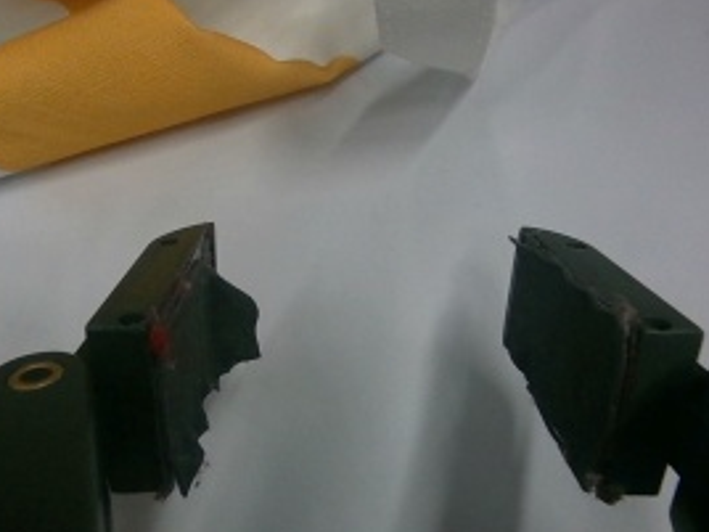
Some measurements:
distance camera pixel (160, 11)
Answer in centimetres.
About 12.6 cm
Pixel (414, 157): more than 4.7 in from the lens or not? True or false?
True
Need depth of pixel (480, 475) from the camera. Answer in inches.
About 4.3 in
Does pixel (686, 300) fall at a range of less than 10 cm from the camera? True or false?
False
